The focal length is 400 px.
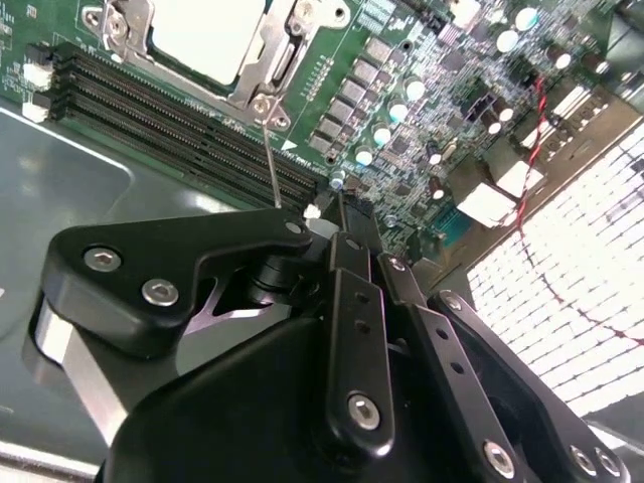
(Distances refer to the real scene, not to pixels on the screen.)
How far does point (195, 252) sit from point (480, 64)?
0.154 meters

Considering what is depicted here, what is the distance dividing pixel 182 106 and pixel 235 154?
0.114 feet

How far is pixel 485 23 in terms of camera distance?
0.165 metres

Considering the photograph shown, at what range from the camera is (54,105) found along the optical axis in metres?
0.187

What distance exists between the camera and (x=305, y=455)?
61 millimetres

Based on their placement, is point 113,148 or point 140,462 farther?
point 113,148

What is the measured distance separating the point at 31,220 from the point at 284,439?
0.546 ft

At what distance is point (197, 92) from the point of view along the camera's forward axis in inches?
7.51

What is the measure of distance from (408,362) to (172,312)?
0.053 metres

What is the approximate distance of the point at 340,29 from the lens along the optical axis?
0.171m

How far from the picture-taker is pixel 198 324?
0.096m

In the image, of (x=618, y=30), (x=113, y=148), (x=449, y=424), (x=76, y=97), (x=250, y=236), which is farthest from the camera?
(x=113, y=148)

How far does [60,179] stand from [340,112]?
0.458 feet

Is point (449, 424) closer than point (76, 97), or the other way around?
point (449, 424)

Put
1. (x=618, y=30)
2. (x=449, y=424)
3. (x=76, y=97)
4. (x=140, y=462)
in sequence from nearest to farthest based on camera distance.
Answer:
(x=140, y=462) → (x=449, y=424) → (x=618, y=30) → (x=76, y=97)

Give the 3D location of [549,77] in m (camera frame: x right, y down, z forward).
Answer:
(0.101, -0.071, 0.175)

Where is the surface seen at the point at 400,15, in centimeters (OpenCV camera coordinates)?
(3.4, -9.3, 16.5)

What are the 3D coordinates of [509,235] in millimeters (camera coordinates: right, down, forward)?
(90, -1, 190)

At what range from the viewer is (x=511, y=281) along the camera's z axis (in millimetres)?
177

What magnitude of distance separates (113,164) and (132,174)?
11mm

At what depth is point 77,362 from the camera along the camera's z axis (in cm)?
7.0

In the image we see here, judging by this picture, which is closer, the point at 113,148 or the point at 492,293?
the point at 492,293

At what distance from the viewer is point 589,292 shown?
141 millimetres
